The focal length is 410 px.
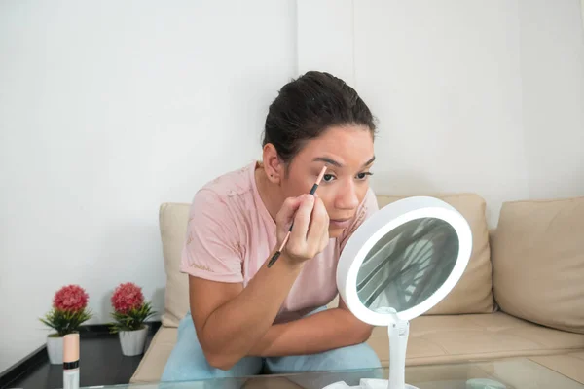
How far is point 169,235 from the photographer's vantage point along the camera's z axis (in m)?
1.33

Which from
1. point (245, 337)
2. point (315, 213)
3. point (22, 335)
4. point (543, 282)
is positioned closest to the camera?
point (315, 213)

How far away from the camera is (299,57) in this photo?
159cm

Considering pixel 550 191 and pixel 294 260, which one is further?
pixel 550 191

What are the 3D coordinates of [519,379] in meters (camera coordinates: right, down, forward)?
(0.38, 0.31, 0.69)

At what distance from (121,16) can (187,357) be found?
4.43ft

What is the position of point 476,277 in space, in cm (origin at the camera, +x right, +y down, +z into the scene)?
(61, 28, 136)

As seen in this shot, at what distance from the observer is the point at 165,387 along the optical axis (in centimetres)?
66

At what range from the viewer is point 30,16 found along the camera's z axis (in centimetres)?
154

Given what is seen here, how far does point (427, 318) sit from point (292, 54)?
3.59 ft

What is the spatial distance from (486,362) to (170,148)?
1253 millimetres

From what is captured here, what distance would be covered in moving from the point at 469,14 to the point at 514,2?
0.66 feet

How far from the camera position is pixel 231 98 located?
1606 millimetres

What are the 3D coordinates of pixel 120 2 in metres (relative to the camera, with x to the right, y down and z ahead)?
(-0.66, -0.74, 1.59)

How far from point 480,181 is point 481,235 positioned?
1.21ft

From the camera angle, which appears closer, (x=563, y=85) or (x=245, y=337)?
(x=245, y=337)

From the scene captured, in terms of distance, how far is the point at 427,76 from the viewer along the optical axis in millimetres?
1671

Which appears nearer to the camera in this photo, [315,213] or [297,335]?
[315,213]

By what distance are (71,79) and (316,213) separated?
1397mm

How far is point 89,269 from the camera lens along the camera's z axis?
5.00 feet

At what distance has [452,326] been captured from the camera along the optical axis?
1241 millimetres

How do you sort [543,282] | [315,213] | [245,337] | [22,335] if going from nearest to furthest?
1. [315,213]
2. [245,337]
3. [543,282]
4. [22,335]

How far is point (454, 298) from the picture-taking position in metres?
1.36
